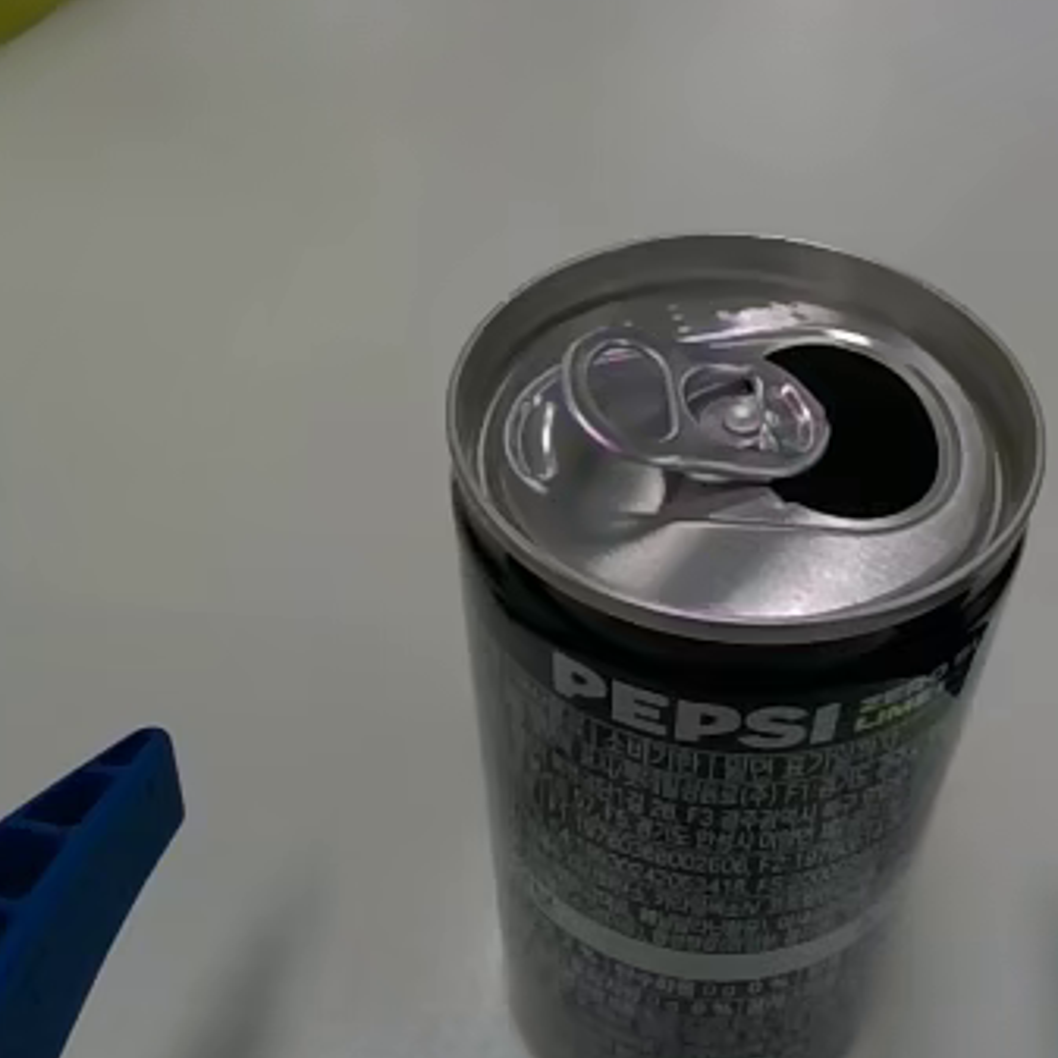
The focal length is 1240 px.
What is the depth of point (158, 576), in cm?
22.9
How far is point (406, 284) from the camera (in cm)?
30.0
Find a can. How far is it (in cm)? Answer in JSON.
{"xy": [739, 654], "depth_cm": 9.4}
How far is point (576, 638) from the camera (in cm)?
9.8
